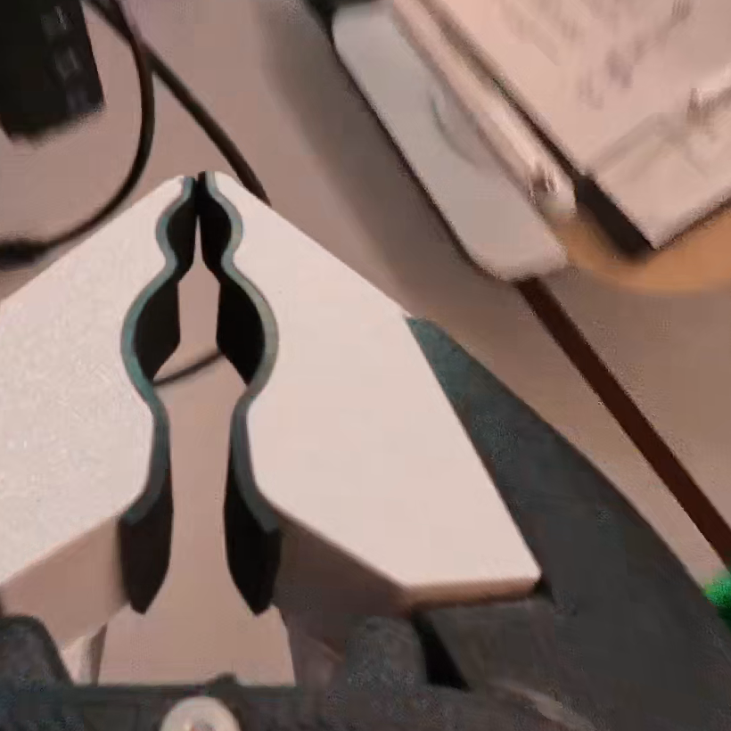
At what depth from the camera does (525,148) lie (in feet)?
1.202

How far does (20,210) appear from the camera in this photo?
345 mm

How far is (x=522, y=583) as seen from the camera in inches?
2.89

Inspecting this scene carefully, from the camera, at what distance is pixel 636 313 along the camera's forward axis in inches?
20.37

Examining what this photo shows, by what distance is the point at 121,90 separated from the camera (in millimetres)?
404

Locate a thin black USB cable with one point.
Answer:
(147, 61)

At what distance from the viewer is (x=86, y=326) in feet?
0.287
